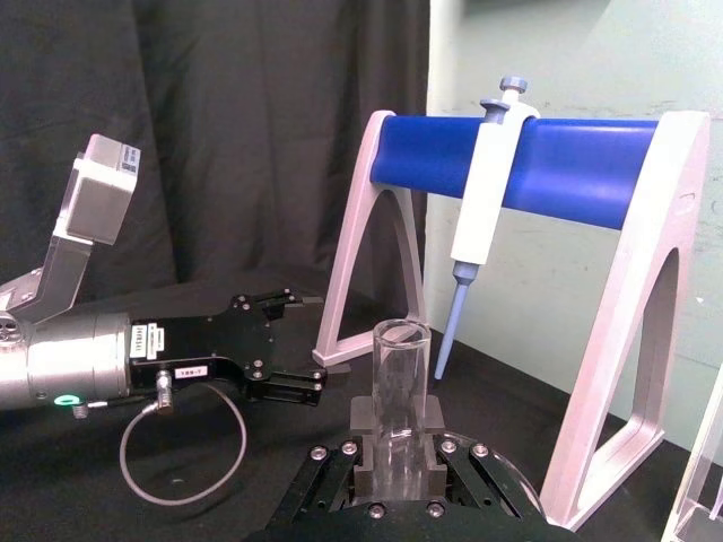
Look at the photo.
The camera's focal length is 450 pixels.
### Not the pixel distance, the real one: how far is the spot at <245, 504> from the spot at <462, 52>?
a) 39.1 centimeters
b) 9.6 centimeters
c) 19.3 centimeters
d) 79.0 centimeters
d)

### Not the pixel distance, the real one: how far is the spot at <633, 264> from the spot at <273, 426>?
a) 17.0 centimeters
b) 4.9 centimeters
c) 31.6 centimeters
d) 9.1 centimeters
c)

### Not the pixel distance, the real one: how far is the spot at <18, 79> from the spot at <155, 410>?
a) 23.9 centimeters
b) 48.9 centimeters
b)

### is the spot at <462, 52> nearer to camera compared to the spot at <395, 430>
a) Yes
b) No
b)

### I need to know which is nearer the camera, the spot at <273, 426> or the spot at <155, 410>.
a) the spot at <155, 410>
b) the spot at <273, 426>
a)

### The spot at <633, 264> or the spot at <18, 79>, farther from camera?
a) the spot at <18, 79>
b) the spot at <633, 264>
a)

